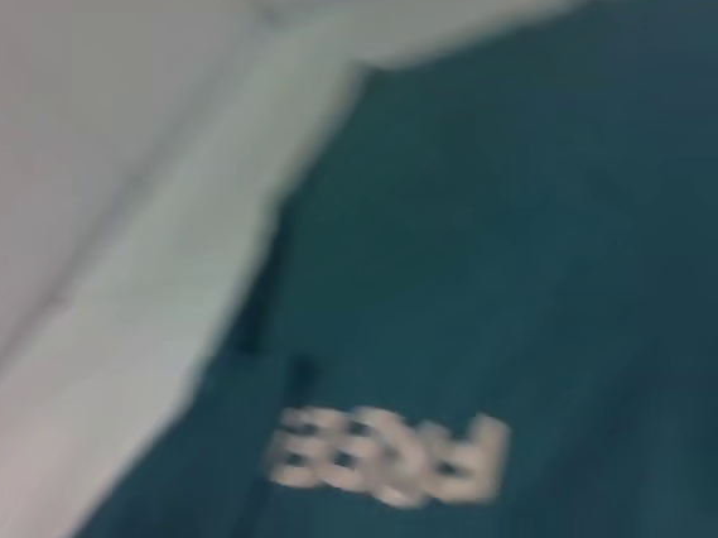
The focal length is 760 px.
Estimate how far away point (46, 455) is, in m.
0.685
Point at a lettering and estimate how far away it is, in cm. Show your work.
Location: (390, 452)
Opposite edges: (384, 503), (390, 411)
Apparent span = sqrt((390 - 384)**2 + (503 - 411)**2) = 92 px
Real span ~ 5.5 cm
Depth = focal length * real span / apparent span = 760 * 5.5 / 92 = 45.4 cm
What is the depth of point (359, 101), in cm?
77.7
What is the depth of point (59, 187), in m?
1.041
